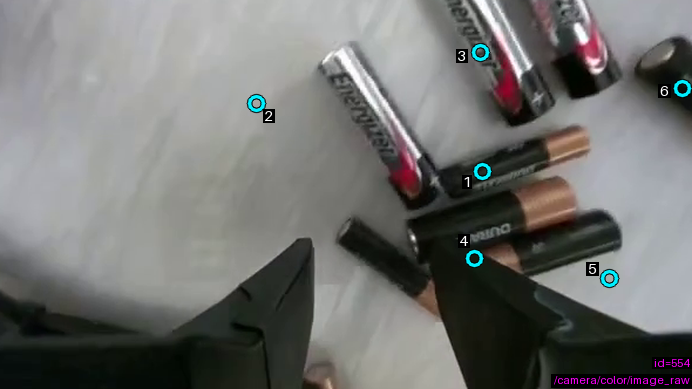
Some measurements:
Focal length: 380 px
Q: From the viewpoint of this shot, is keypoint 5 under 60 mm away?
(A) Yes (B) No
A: B
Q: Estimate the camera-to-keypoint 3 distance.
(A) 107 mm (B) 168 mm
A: A
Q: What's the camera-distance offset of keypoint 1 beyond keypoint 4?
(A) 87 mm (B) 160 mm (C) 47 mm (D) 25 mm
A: D
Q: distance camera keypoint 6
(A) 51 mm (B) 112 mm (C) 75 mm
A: B
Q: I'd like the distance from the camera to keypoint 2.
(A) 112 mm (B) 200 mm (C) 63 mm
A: A
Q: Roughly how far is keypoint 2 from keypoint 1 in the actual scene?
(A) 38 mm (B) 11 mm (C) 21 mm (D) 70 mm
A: D
